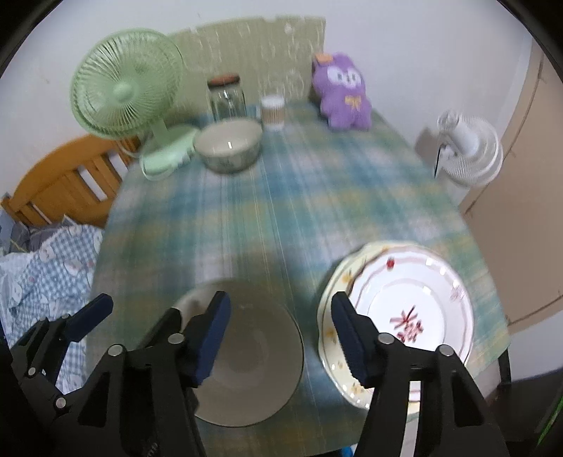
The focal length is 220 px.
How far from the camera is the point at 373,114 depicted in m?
0.522

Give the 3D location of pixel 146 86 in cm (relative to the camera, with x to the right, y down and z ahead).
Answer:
(-21.6, -24.8, 23.2)

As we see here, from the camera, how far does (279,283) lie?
272 millimetres

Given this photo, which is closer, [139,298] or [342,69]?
[139,298]

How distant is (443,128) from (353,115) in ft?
1.167

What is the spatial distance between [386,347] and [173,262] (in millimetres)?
297

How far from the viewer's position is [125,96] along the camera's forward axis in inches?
8.65

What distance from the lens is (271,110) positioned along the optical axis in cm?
41.9

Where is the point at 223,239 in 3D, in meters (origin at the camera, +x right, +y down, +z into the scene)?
(-0.083, -0.002, 0.309)

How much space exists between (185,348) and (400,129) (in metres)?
0.869

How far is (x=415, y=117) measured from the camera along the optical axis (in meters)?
0.587

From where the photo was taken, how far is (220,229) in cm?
31.9

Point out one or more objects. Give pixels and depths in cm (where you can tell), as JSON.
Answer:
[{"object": "white fan", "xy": [468, 150]}, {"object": "plain beige bowl", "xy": [253, 366]}, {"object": "yellowish scalloped plate", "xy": [337, 281], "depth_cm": 22.9}]

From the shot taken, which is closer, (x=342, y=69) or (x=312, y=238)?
(x=312, y=238)

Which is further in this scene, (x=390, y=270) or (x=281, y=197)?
(x=281, y=197)

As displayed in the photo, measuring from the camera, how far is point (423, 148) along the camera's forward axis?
0.717 meters

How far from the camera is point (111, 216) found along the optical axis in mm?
346

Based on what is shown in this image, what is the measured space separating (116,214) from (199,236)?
22.0cm
